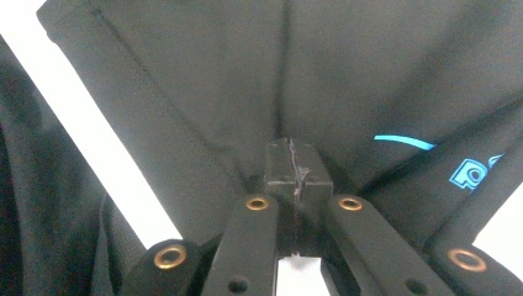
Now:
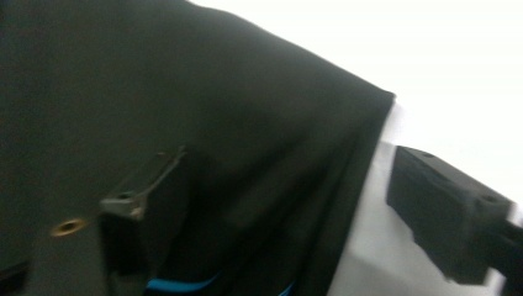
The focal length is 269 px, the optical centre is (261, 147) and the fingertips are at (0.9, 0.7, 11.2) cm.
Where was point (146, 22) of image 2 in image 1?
out of view
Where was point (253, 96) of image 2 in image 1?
[483, 4]
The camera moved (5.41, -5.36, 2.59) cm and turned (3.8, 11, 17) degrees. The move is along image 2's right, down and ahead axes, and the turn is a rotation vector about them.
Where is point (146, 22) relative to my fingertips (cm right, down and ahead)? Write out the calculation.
Same point in image 1: out of view, so can't triangulate
Depth by eye ≈ 13.9 cm
Right of the camera = (x - centre x) * depth / focal length = (146 - 261) * 13.9 / 269 = -5.9 cm
Down from the camera = (y - centre y) * depth / focal length = (22 - 147) * 13.9 / 269 = -6.5 cm
From the fingertips = (right, down, depth) - fingertips = (-5.9, -6.5, 13.9) - (0.9, 0.7, 11.2) = (-6.8, -7.2, 2.7) cm
Between the fingers? no
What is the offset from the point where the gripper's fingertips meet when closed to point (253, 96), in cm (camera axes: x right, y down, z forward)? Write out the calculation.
Same point in image 1: (483, 4)
Lens distortion: small
Without the rotation = (483, 4) rotated by (-3.8, -11, -17) degrees = (362, -3)
Parallax in x = 362 - 253 = 109 px
Pixels from centre = 362 - 261 = 101 px
Depth = (focal length * move right - pixels from centre * move ahead) / parallax = (269 * 5.41 - 101 * 2.59) / 109 = (1455.29 - 261.59) / 109 = 1193.7 / 109 = 11.0 cm
Right of the camera = (x - centre x) * depth / focal length = (253 - 261) * 11.0 / 269 = -0.3 cm
Down from the camera = (y - centre y) * depth / focal length = (96 - 147) * 11.0 / 269 = -2.1 cm
From the fingertips = (right, down, depth) - fingertips = (-0.3, -2.1, 11.0) - (0.9, 0.7, 11.2) = (-1.2, -2.8, -0.2) cm
Between the fingers? no
